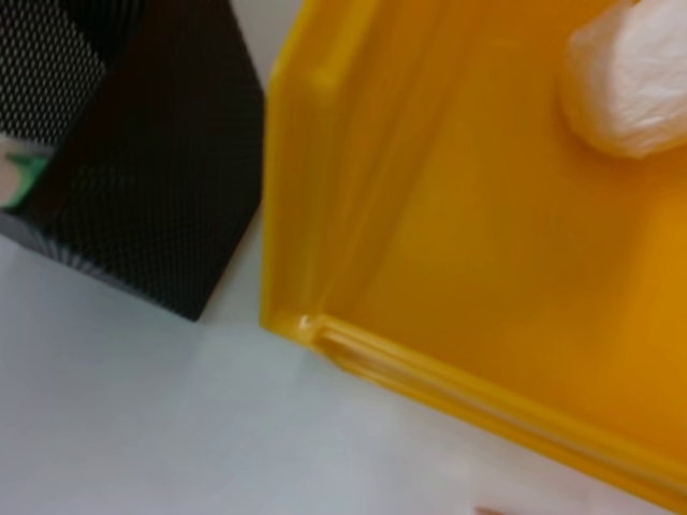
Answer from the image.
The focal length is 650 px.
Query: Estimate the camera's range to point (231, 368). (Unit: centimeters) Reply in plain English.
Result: Somewhere near 21.5 cm.
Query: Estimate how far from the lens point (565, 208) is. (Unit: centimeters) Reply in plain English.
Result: Roughly 22.1 cm from the viewpoint.
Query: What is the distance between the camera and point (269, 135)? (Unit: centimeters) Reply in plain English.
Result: Approximately 11.7 cm.
